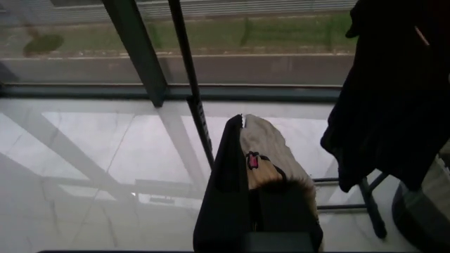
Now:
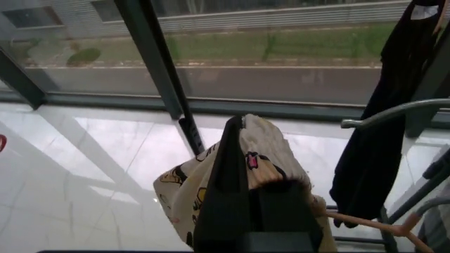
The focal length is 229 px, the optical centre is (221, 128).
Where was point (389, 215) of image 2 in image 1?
[368, 182]
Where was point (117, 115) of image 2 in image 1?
[92, 106]
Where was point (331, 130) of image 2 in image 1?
[311, 110]
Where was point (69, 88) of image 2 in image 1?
[33, 79]
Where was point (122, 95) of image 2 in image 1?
[97, 85]
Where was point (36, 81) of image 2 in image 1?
out of view
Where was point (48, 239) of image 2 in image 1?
[30, 241]
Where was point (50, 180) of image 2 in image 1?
[22, 180]
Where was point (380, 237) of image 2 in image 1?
[363, 202]
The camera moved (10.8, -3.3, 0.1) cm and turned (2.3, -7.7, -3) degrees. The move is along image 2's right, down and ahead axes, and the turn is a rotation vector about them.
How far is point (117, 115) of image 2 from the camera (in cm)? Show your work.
Same point in image 1: (92, 106)
Lens distortion: small
Without the rotation = (92, 106) rotated by (-2.3, 7.7, 3) degrees = (131, 111)
Disparity in x = 131 − 117 = 14 px
Pixels from centre = 131 − 221 = -90 px
Depth = (focal length × move right − pixels from centre × move ahead) ÷ disparity = (229 × 10.8 − (-90) × 0.1) ÷ 14 = (2473.2 − (-9)) ÷ 14 = 2482.2 ÷ 14 = 177.3 cm
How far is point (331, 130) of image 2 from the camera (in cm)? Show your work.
Same point in image 1: (311, 110)
Lens distortion: small
Without the rotation = (311, 110) rotated by (-2.3, 7.7, 3) degrees = (349, 124)
Disparity in x = 349 − 331 = 18 px
Pixels from centre = 349 − 221 = 128 px
Depth = (focal length × move right − pixels from centre × move ahead) ÷ disparity = (229 × 10.8 − 128 × 0.1) ÷ 18 = (2473.2 − 12.8) ÷ 18 = 2460.4 ÷ 18 = 136.7 cm
